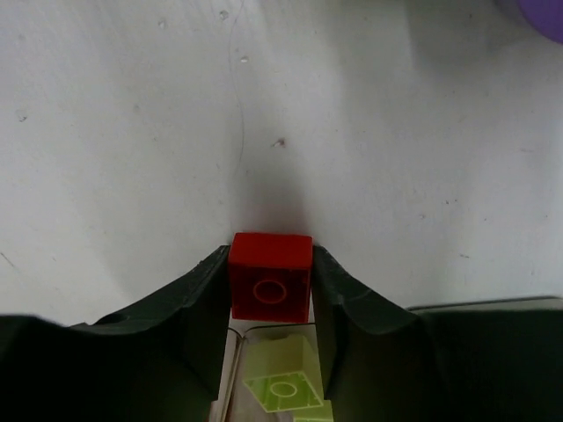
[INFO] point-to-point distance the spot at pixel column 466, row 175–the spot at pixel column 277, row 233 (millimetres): 76
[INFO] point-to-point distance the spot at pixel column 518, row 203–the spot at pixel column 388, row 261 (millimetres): 54
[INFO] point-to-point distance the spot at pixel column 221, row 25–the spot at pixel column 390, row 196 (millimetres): 83
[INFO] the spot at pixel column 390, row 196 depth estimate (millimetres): 132
